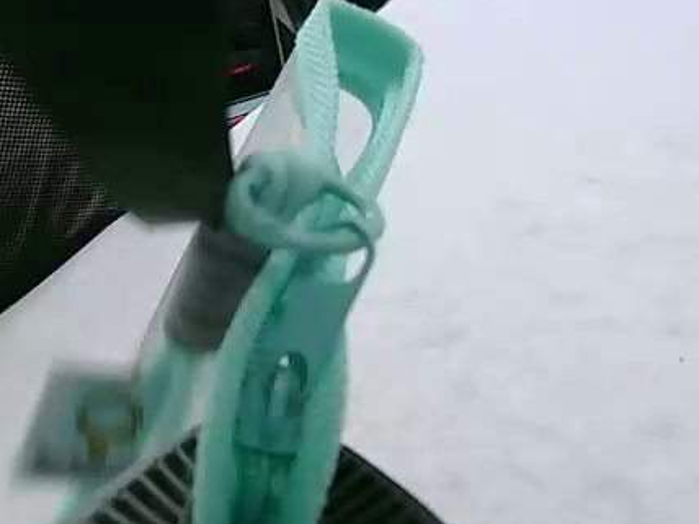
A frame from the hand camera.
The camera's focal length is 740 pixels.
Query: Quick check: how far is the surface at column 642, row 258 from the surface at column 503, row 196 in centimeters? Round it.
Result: Approximately 7cm
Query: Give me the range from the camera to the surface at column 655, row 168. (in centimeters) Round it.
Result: Approximately 29cm
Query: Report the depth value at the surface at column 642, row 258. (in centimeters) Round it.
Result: Approximately 27cm
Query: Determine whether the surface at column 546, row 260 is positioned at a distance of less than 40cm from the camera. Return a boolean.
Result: True
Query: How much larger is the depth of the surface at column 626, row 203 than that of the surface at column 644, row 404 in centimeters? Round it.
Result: Approximately 6cm
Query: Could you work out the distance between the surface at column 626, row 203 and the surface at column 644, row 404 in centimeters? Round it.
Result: Approximately 9cm
